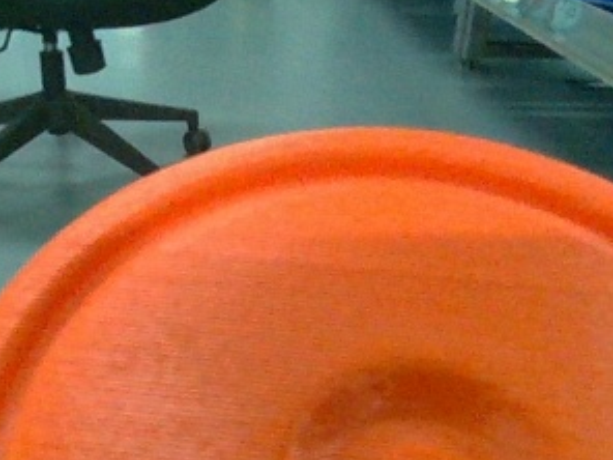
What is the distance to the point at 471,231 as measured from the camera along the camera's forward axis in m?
0.09

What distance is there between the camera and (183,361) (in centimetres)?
8.0

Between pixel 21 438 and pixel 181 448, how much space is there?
1.5 cm

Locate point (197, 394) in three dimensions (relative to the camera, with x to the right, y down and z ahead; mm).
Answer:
(-10, 16, 79)

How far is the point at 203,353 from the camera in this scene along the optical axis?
0.265ft

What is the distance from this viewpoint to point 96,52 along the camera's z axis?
1645 millimetres

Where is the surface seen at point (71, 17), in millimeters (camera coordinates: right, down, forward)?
(-381, -341, 1368)

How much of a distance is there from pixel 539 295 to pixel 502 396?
12mm

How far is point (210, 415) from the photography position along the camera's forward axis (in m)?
0.08

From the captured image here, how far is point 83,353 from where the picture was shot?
8.1 centimetres

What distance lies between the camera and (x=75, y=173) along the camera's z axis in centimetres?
179.8

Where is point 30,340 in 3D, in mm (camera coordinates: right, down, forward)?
(-28, 11, 81)

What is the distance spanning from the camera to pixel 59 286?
83mm

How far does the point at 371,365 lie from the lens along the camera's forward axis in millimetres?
81

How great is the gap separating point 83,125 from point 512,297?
5.465 feet
